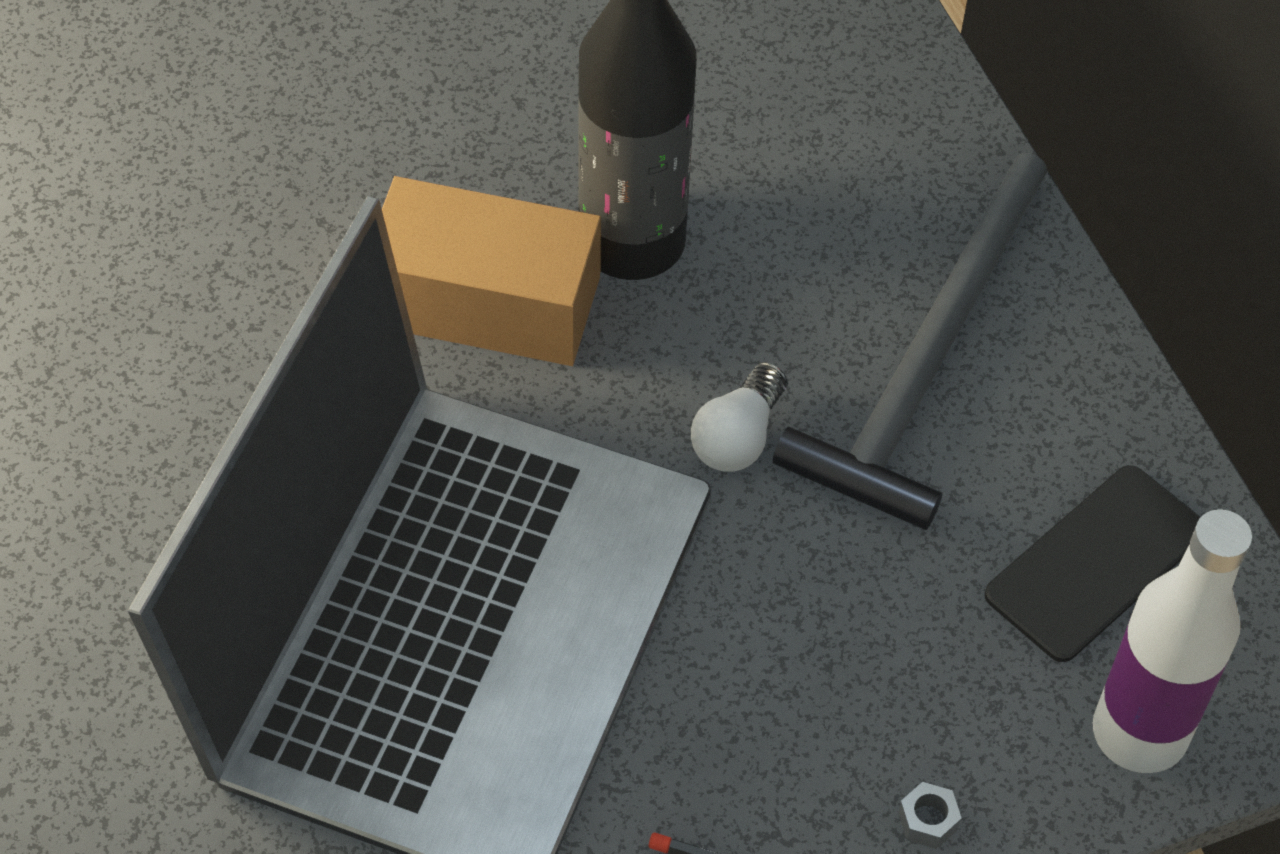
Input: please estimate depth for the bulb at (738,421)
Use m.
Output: 1.56 meters
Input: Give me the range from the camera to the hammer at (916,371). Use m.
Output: 1.61 meters
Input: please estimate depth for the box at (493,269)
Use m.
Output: 1.60 meters
